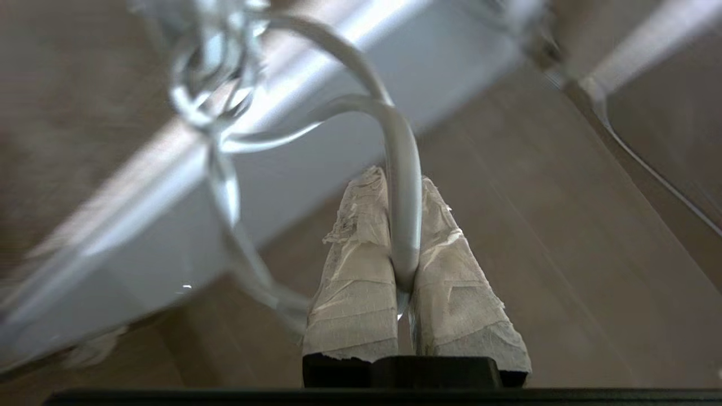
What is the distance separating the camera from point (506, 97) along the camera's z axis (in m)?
1.20

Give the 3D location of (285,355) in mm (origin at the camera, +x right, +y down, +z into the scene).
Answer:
(-315, 587, 1449)

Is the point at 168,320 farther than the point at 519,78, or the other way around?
the point at 168,320

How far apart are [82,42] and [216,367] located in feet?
4.59

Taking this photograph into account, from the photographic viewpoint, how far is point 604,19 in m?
0.67

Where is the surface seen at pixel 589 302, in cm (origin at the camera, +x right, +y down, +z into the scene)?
(68.4, 28.8, 110.5)

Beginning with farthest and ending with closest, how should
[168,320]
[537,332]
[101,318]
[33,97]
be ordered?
[168,320], [537,332], [101,318], [33,97]

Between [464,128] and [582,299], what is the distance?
0.65 meters

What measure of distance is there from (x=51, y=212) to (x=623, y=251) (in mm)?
1346

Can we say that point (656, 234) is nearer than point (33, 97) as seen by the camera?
No

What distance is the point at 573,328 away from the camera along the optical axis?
3.670ft

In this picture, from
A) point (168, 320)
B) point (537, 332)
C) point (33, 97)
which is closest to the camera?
point (33, 97)

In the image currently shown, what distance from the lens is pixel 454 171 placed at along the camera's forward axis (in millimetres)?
1237

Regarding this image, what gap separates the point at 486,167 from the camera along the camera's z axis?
3.962 ft

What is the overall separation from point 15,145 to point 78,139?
0.12m

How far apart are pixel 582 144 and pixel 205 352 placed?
163.2 cm

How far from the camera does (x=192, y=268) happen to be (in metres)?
1.15

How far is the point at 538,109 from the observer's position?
3.820 feet

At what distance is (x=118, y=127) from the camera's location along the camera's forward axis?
1.585 feet

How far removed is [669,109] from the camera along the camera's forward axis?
2.295ft

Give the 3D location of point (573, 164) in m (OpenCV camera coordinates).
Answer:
(0.646, -0.135, 1.119)

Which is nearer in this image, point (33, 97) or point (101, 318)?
point (33, 97)

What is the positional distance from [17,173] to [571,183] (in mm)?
1297
